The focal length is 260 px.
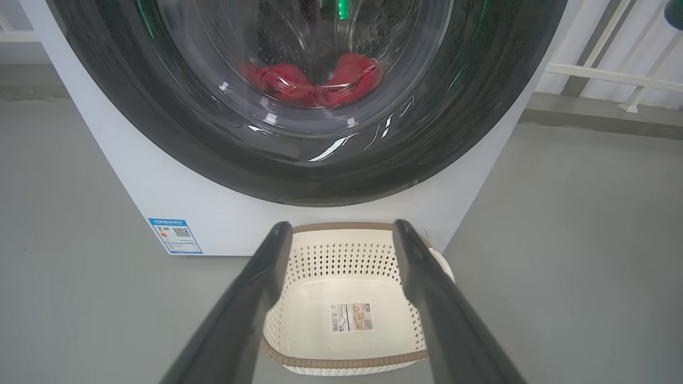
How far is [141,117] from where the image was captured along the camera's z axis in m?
0.296

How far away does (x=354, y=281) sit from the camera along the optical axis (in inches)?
22.47

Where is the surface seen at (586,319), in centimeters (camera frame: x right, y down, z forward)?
(57.5, 27.1, 59.0)

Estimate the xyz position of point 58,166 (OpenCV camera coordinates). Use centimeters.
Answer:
(-77.0, -10.4, 67.0)

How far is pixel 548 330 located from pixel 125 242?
3.098 feet

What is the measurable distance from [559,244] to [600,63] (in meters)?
1.061

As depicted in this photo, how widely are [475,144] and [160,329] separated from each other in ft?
1.938

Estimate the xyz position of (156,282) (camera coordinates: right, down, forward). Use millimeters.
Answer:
(-365, 153, 505)

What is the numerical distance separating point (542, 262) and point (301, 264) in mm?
648

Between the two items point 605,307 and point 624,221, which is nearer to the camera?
point 605,307

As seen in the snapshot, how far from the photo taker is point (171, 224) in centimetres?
47.7

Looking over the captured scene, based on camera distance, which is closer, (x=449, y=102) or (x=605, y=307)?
(x=449, y=102)

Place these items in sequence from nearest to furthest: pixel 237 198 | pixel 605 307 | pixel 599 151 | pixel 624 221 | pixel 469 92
pixel 469 92, pixel 237 198, pixel 605 307, pixel 624 221, pixel 599 151

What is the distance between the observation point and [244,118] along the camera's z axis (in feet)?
1.215

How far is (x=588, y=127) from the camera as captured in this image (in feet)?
4.263

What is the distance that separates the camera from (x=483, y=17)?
10.94 inches

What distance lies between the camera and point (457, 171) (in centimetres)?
40.1

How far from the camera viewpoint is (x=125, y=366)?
1.312 feet

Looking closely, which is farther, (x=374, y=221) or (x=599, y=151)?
(x=599, y=151)

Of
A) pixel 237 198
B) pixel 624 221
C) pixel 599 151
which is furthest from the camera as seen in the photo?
pixel 599 151

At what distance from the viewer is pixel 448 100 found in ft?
1.098

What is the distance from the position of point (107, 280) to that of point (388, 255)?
555 mm

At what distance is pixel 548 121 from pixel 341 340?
4.912ft
